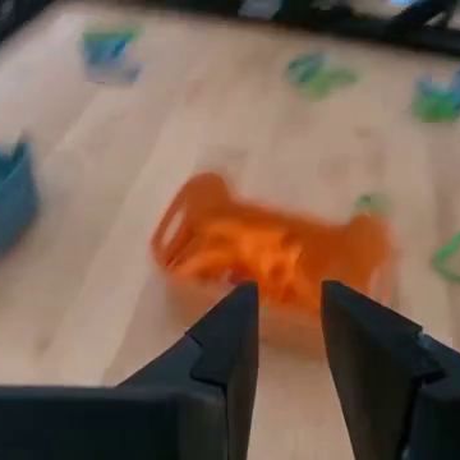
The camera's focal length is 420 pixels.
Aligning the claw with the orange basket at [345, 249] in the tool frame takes 6 centimetres to the right and 7 centimetres down.
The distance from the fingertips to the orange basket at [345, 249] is 22 centimetres.
